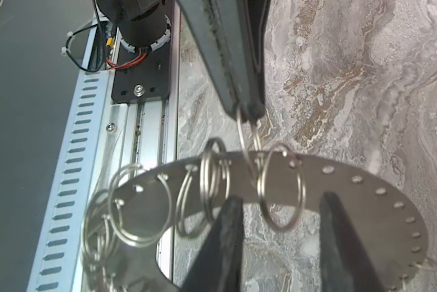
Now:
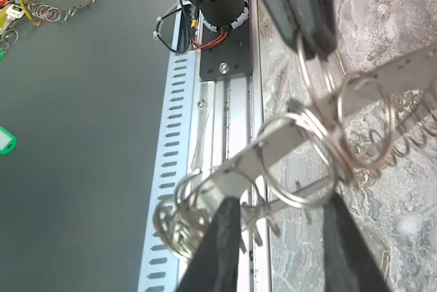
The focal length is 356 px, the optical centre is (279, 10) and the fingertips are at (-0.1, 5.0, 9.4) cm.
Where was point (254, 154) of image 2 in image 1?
[165, 186]
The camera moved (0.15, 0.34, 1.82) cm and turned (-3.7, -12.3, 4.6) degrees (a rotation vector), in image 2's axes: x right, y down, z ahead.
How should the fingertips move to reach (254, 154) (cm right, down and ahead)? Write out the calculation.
Same point in image 1: (165, 186)
Lens distortion: small, but non-square pixels can throw off triangulation
Estimated depth ≈ 9.8 cm
Right of the camera ≈ -0.7 cm
Down from the camera ≈ 3.7 cm
Offset = (right, down, depth) - fingertips = (-0.7, 3.7, 9.8) - (-0.1, 5.0, 9.4) = (-0.6, -1.3, 0.4) cm
Would closing now pinch that exact spot? maybe
